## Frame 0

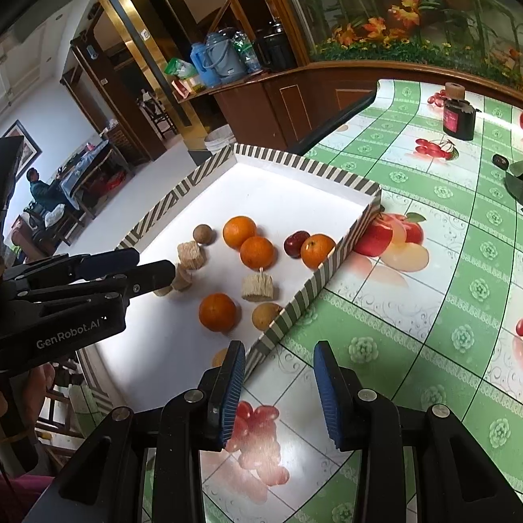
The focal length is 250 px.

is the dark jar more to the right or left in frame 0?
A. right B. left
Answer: A
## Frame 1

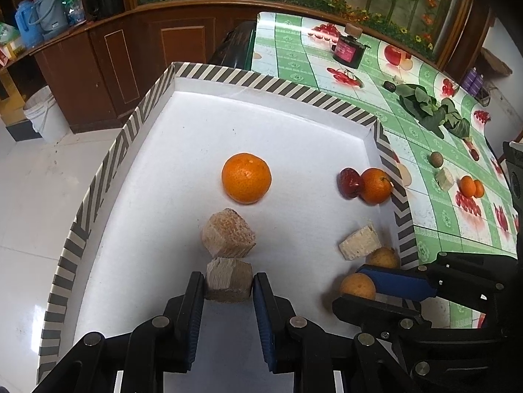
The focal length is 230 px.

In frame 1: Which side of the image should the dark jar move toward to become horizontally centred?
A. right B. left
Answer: B
